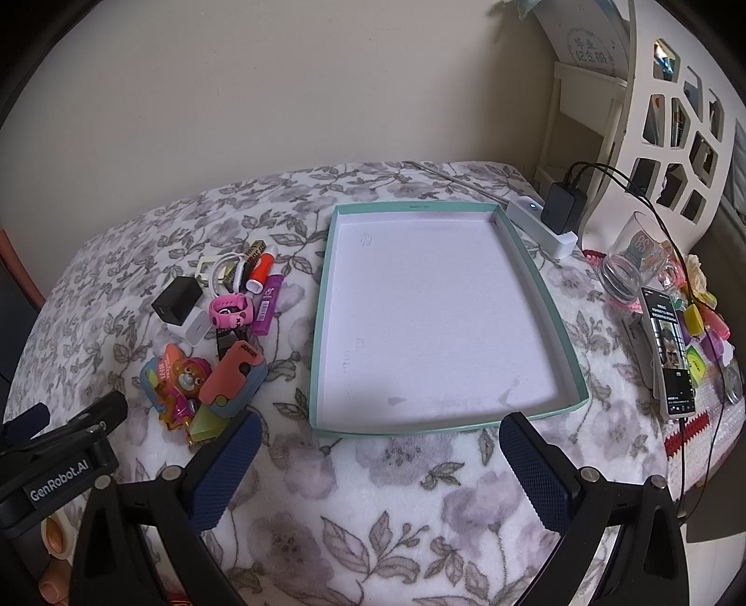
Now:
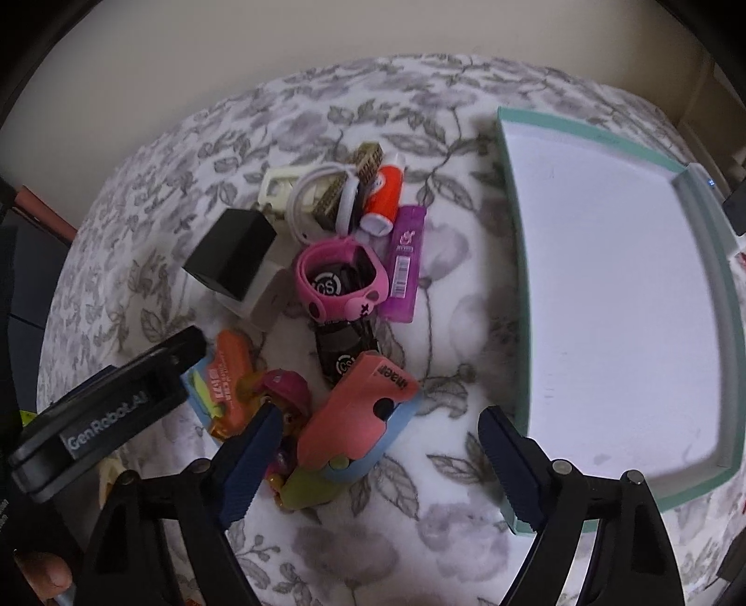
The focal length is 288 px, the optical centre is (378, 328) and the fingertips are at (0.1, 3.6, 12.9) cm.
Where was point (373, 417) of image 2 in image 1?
[238, 373]
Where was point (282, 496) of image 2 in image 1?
[191, 433]
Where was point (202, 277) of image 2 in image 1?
[161, 310]
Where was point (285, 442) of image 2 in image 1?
[194, 396]
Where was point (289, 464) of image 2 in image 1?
[195, 408]
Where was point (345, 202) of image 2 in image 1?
[237, 274]
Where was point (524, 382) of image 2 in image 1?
[315, 355]
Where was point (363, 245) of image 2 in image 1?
[246, 297]
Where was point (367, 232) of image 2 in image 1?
[251, 291]
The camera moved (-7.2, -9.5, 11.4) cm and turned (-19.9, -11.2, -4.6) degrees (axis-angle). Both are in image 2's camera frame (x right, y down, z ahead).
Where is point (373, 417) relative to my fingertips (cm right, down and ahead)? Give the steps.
Match in image 1: (238, 373)
Lens distortion: small
Corrected for the turn = (238, 373) rotated by (19.9, 11.2, 4.6) degrees = (302, 263)
Parallax in y = 263 - 417 = -154 px
Pixels from centre = 263 - 328 = -65 px
Depth = (focal length · move down - pixels from centre · move ahead) / parallax = (288 · (-9.5) - (-65) · 11.4) / (-154) = (-2736 - (-741)) / (-154) = -1995 / (-154) = 13.0 cm
Right of the camera ≈ -0.2 cm
Down from the camera ≈ 4.2 cm
From the fingertips = (right, down, depth) - fingertips = (-0.2, 4.2, 13.0) - (0.1, 3.6, 12.9) = (-0.3, 0.6, 0.1) cm
Is that point where the fingertips would close? yes
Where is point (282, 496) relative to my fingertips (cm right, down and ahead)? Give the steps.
Match in image 1: (191, 433)
Lens distortion: large, but it has little effect on this depth
Corrected for the turn = (191, 433) rotated by (19.9, 11.2, 4.6) degrees = (267, 313)
Parallax in y = 313 - 496 = -183 px
Pixels from centre = 313 - 328 = -15 px
Depth = (focal length · move down - pixels from centre · move ahead) / parallax = (288 · (-9.5) - (-15) · 11.4) / (-183) = (-2736 - (-171)) / (-183) = -2565 / (-183) = 14.0 cm
Right of the camera ≈ -5.6 cm
Down from the camera ≈ 9.7 cm
From the fingertips = (right, down, depth) - fingertips = (-5.6, 9.7, 14.0) - (0.1, 3.6, 12.9) = (-5.7, 6.1, 1.1) cm
Is that point where the fingertips would close? no
